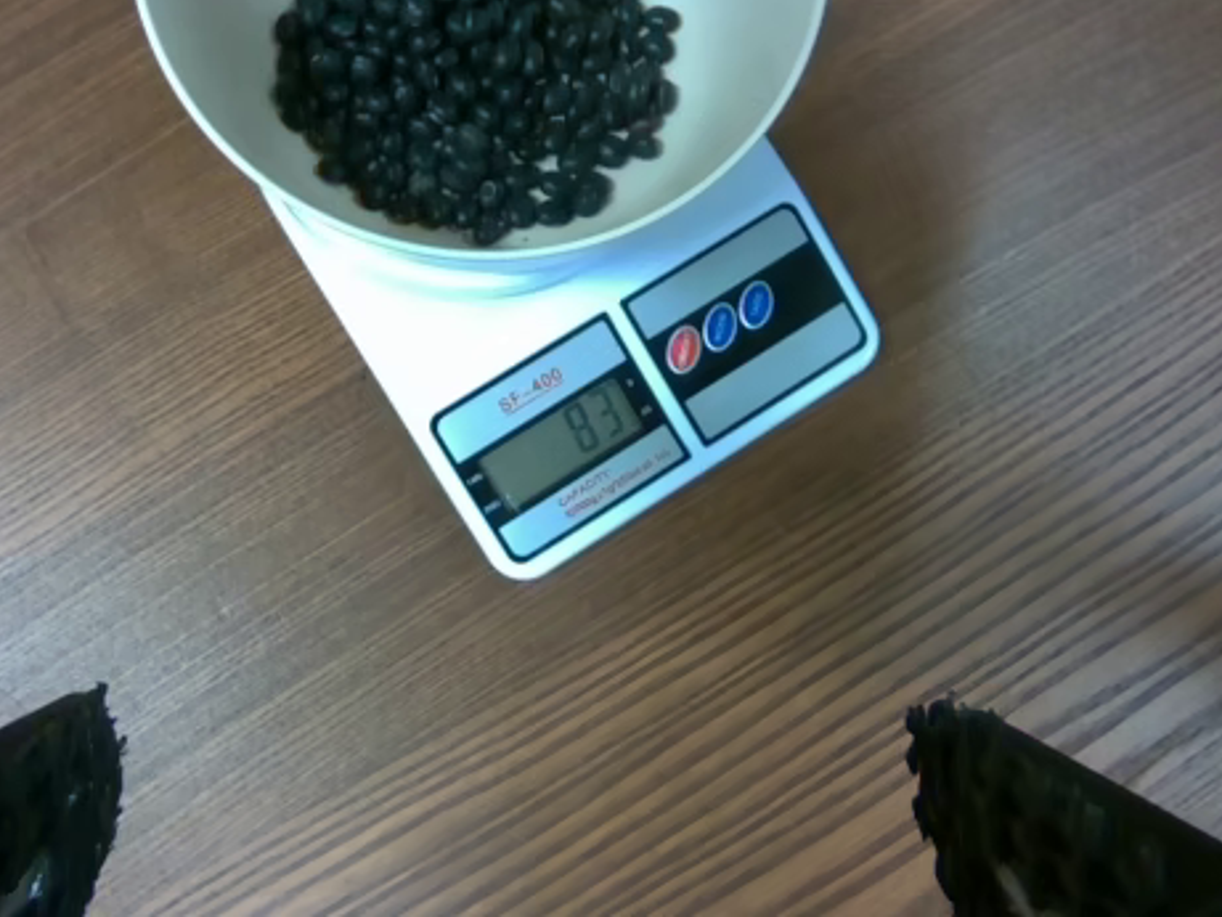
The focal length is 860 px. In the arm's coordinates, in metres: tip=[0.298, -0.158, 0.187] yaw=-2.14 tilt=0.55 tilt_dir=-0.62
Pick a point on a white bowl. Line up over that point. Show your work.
White bowl: at (751, 3)
Where the gripper would land: (517, 597)
Error right in the image: about 0.063 m
Error up in the image: about 0.169 m
Image right, in the arm's axes = (cos(yaw), sin(yaw)) = (cos(-2.14), sin(-2.14)) = (-0.539, -0.842)
Image up, in the arm's axes = (-sin(yaw), cos(yaw)) = (0.842, -0.539)
Move = error right * image right + error up * image up = 0.063 * (-0.539, -0.842) + 0.169 * (0.842, -0.539) = (0.108, -0.144) m
New position = tip + move = (0.298, -0.158) + (0.108, -0.144) = (0.406, -0.302) m
Length of the move = sqrt(0.108^2 + (-0.144)^2) = 0.180 m
Lined up before the move (within 0.02 m)? 0.180 >= 0.02, so no
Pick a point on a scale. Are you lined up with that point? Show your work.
Scale: at (584, 388)
Where the gripper would land: (517, 597)
Error right in the image: about 0.022 m
Error up in the image: about 0.068 m
Image right, in the arm's axes = (cos(yaw), sin(yaw)) = (cos(-2.14), sin(-2.14)) = (-0.539, -0.842)
Image up, in the arm's axes = (-sin(yaw), cos(yaw)) = (0.842, -0.539)
Move = error right * image right + error up * image up = 0.022 * (-0.539, -0.842) + 0.068 * (0.842, -0.539) = (0.045, -0.055) m
New position = tip + move = (0.298, -0.158) + (0.045, -0.055) = (0.343, -0.213) m
Length of the move = sqrt(0.045^2 + (-0.055)^2) = 0.071 m
Lined up (within 0.02 m)? 0.071 >= 0.02, so no
